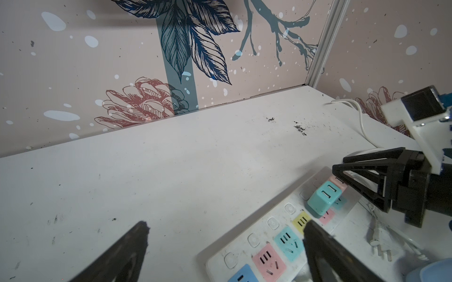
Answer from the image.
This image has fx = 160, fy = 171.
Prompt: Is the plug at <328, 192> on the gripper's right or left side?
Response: right

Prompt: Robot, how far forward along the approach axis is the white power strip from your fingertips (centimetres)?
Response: 6.9

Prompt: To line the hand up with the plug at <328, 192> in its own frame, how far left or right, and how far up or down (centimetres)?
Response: right 16.2; down 9.3

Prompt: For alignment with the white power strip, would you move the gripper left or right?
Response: right

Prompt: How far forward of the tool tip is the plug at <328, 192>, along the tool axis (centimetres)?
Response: 12.0

